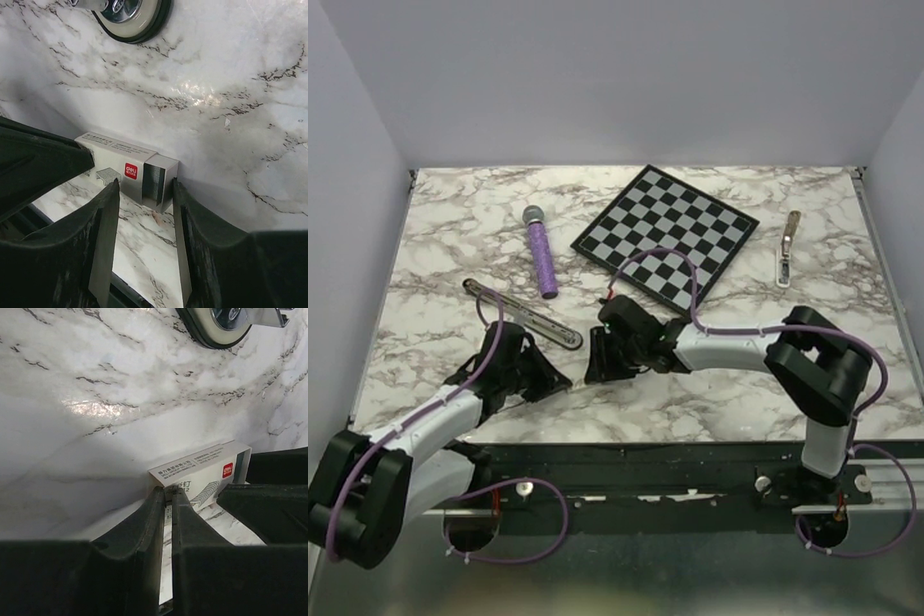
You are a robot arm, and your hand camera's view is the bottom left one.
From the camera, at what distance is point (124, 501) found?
0.478ft

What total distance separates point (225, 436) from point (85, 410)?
9.4 cm

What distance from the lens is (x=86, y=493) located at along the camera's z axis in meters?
0.130

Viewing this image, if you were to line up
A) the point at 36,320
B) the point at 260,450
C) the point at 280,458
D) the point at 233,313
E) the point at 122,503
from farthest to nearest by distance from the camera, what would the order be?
the point at 260,450 → the point at 280,458 → the point at 122,503 → the point at 233,313 → the point at 36,320

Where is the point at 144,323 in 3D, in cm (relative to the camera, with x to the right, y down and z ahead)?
(-0.3, -5.4, 10.8)

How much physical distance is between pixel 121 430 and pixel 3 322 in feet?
0.186

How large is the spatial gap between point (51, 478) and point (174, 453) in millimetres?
64

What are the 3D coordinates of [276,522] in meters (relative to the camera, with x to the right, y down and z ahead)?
(0.067, 0.033, 0.148)

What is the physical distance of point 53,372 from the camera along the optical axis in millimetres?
97

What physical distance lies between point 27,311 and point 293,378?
0.174 metres

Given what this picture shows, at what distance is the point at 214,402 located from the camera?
6.01 inches

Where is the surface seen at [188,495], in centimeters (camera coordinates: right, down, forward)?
(1.9, 1.8, 15.2)

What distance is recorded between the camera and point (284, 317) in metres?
0.099

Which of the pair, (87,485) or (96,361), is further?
(87,485)

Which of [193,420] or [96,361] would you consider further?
[193,420]

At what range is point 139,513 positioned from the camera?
10.5 centimetres

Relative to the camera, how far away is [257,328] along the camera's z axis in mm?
146

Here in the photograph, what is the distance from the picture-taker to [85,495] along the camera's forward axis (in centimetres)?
12.9

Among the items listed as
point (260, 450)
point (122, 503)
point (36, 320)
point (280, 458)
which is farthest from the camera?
point (260, 450)

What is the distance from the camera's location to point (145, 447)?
0.137 m

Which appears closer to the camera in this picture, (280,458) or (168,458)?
(168,458)

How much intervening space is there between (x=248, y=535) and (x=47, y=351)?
0.244 metres
